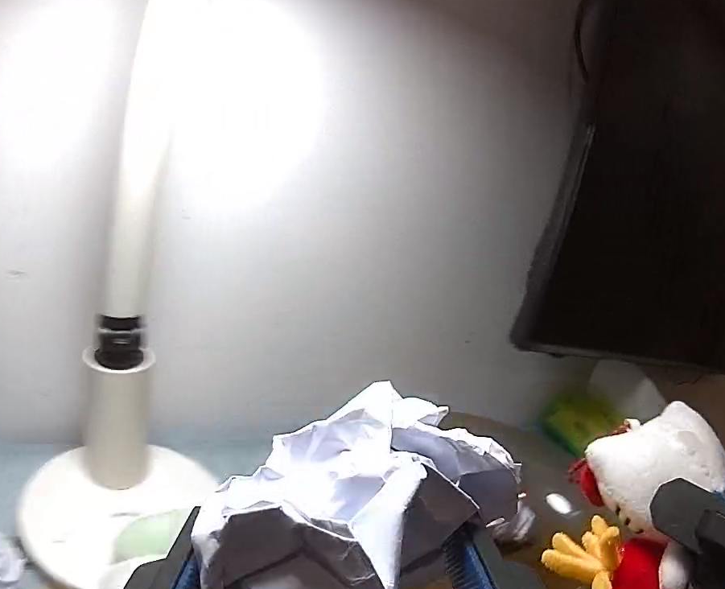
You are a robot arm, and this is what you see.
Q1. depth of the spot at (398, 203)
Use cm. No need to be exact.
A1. 43

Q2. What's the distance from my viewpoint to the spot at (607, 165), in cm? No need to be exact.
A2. 38

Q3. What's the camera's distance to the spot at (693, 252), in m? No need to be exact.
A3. 0.48

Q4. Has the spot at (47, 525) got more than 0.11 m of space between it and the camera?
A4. yes

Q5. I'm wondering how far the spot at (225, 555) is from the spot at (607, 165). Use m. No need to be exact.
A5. 0.41

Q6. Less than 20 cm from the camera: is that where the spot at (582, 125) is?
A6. no

